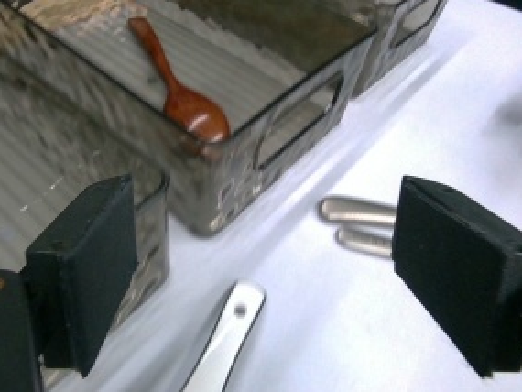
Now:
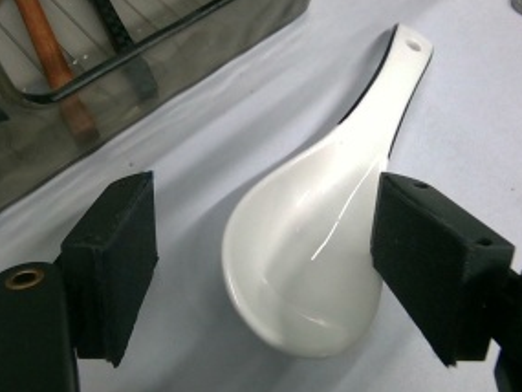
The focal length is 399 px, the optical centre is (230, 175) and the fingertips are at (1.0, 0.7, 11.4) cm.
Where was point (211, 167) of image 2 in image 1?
out of view
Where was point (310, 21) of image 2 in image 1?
[171, 286]
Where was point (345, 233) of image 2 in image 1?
out of view
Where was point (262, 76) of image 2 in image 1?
[128, 350]
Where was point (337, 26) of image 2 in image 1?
[193, 287]
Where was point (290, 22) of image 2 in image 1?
[154, 292]
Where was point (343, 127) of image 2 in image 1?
out of view
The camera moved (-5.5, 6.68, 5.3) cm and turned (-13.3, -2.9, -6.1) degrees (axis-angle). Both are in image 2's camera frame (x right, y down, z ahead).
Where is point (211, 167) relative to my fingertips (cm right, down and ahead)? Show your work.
In image 1: out of view, so can't triangulate
Depth ≈ 12.5 cm
Right of the camera = (x - centre x) * depth / focal length = (211 - 230) * 12.5 / 399 = -0.6 cm
Down from the camera = (y - centre y) * depth / focal length = (167 - 175) * 12.5 / 399 = -0.3 cm
Offset = (right, down, depth) - fingertips = (-0.6, -0.3, 12.5) - (1.0, 0.7, 11.4) = (-1.6, -1.0, 1.1) cm
Between the fingers? maybe
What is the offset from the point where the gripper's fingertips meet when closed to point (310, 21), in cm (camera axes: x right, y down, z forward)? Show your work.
In image 1: (171, 286)
Lens distortion: small
Corrected for the turn = (171, 286) rotated by (13.3, 2.9, 6.1) degrees = (187, 185)
Parallax in y = 185 - 21 = 164 px
Pixels from centre = 185 - 175 = 10 px
Depth = (focal length * move down - pixels from centre * move ahead) / parallax = (399 * 6.68 - 10 * 5.3) / 164 = (2665.32 - 53) / 164 = 2612.32 / 164 = 15.9 cm
Right of the camera = (x - centre x) * depth / focal length = (310 - 230) * 15.9 / 399 = 3.2 cm
Down from the camera = (y - centre y) * depth / focal length = (21 - 175) * 15.9 / 399 = -6.1 cm
Offset = (right, down, depth) - fingertips = (3.2, -6.1, 15.9) - (1.0, 0.7, 11.4) = (2.2, -6.8, 4.5) cm
Between the fingers? no
